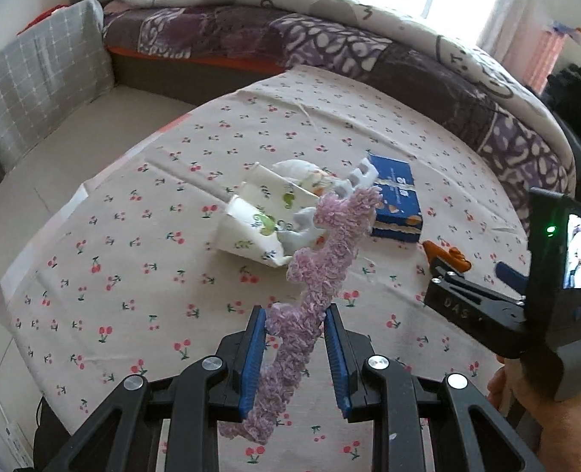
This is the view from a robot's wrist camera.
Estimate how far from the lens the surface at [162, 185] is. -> 25.6 cm
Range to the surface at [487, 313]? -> 12.1 cm
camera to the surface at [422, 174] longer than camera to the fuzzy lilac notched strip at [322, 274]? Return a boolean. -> true
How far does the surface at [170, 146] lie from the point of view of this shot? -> 28.9 cm
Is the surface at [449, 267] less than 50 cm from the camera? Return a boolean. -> true
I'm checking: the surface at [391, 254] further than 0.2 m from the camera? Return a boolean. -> true
